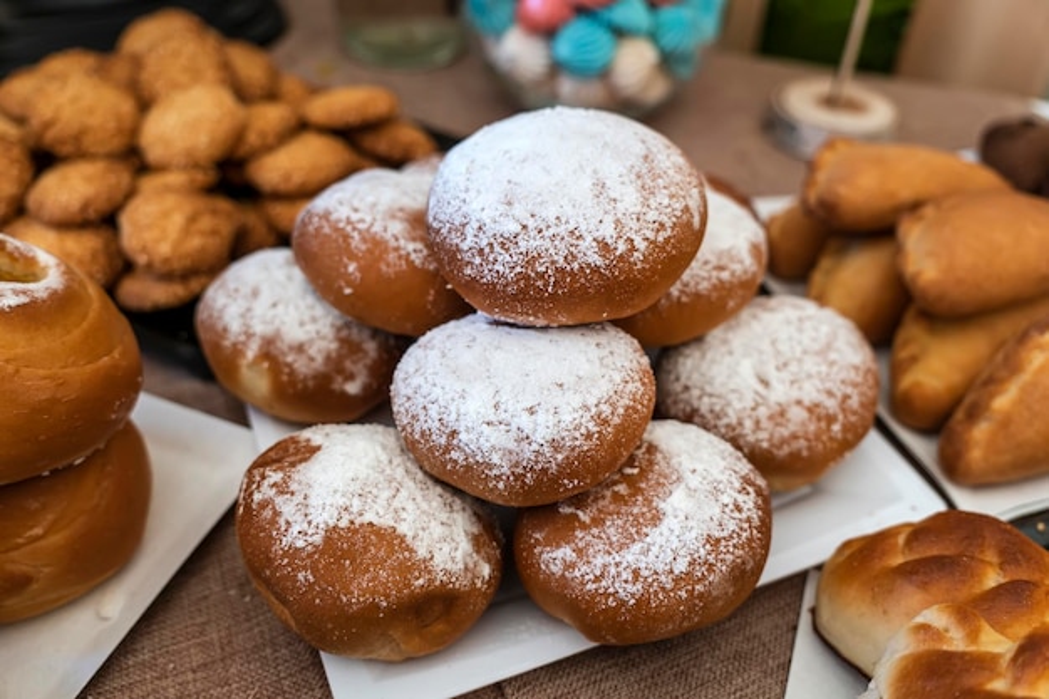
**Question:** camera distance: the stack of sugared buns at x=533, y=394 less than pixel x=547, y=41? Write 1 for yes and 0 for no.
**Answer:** 1

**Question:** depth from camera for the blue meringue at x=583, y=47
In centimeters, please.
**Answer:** 74.9cm.

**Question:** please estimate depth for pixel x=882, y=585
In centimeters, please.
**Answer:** Looks like 49.8cm.

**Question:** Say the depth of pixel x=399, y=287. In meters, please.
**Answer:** The camera is 0.532m from pixel x=399, y=287.

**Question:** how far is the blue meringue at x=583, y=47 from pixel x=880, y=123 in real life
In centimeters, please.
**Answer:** I'd say 22.8cm.

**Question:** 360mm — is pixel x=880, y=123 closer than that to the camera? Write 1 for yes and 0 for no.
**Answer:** 0

